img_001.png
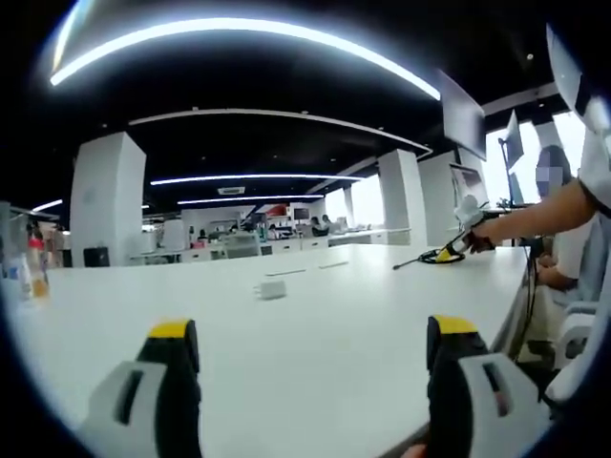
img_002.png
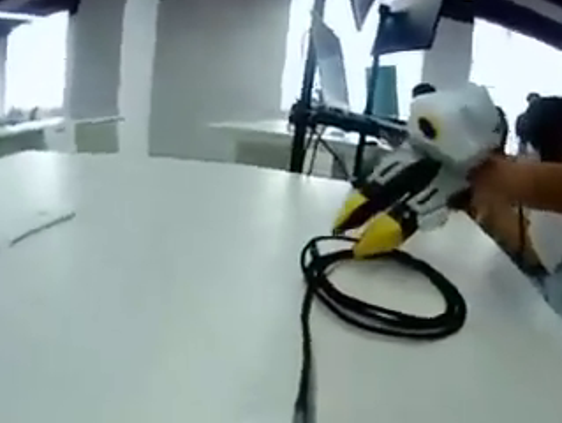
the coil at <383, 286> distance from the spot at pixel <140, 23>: 4.66 m
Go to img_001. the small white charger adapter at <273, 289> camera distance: 0.38 m
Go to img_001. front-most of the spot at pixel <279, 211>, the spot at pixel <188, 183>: The spot at pixel <188, 183>
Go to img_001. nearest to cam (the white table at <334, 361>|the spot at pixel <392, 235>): The white table at <334, 361>
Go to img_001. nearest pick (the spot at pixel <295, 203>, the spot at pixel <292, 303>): The spot at pixel <292, 303>
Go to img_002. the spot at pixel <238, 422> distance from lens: 0.16 m
